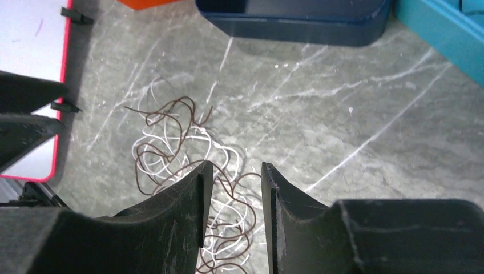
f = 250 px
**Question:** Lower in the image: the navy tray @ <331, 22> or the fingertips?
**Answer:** The fingertips.

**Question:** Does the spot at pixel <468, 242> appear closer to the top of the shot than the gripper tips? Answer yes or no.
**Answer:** No.

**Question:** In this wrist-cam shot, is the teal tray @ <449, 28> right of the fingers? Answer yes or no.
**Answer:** Yes.

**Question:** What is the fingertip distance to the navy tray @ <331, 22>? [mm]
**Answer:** About 146 mm.

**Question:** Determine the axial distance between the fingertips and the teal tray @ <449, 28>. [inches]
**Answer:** About 3.6 in.

